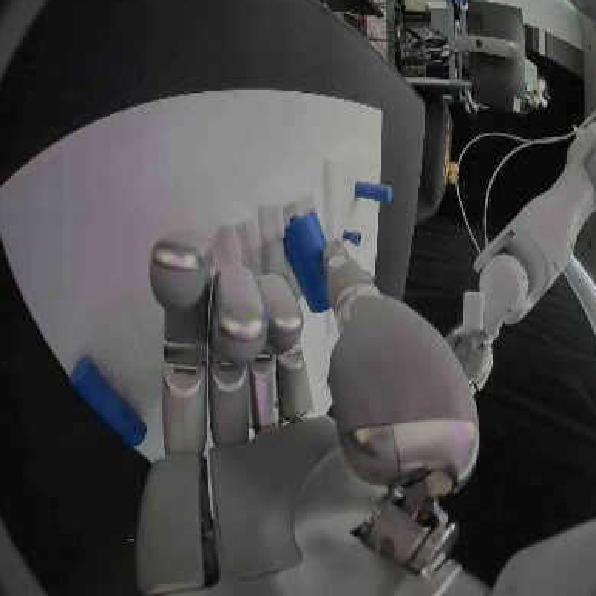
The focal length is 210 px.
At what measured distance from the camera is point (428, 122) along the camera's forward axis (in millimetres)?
955

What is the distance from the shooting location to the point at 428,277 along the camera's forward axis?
4.825 ft

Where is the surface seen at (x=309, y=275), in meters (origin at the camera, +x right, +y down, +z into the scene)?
(0.009, -0.013, 0.154)

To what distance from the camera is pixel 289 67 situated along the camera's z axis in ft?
0.42

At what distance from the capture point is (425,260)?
1.66 meters

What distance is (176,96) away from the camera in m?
0.09

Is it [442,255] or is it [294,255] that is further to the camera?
[442,255]

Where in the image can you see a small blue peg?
(372, 192)

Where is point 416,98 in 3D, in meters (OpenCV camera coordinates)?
(0.282, -0.398, 0.368)

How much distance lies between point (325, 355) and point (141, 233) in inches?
9.43

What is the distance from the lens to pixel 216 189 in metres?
0.12

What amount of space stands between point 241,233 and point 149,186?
66mm

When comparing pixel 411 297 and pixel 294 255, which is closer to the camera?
pixel 294 255

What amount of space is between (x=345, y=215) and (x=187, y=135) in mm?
177

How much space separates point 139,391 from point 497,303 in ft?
1.33

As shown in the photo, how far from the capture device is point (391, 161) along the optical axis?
320mm

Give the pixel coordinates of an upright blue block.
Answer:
[306, 258]

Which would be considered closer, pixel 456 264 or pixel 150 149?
pixel 150 149

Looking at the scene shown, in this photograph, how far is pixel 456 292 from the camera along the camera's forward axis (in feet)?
4.18
